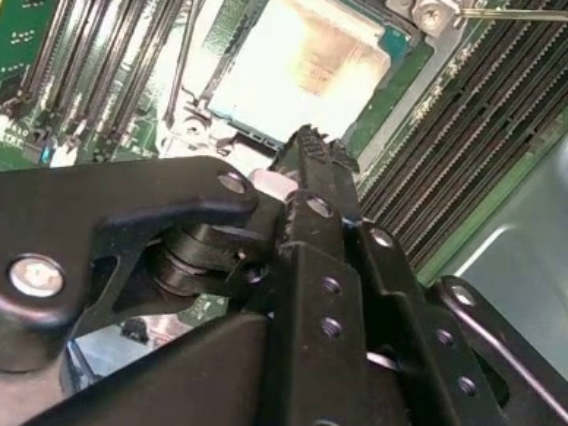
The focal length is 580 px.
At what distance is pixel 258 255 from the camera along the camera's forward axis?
113 millimetres

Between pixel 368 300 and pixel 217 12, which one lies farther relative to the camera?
pixel 217 12

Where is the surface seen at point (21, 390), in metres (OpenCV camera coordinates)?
(-0.030, 0.020, 0.066)

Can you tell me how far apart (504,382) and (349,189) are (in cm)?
6.0

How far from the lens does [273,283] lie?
95mm

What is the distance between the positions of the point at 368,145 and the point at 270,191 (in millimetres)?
77

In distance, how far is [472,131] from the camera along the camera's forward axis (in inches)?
7.83

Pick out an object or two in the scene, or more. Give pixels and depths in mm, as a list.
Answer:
- cpu (314,60): 180 mm

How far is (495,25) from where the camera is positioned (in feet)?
0.587

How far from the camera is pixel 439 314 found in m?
0.102

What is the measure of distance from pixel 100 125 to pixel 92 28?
0.033m

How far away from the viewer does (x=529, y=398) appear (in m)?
0.102

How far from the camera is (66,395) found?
69 millimetres

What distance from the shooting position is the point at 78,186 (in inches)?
3.45

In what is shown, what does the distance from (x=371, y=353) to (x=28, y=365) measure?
0.059m

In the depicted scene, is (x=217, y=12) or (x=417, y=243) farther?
(x=417, y=243)

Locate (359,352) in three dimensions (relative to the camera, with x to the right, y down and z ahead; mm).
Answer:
(10, 19, 81)

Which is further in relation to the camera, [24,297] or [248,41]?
[248,41]
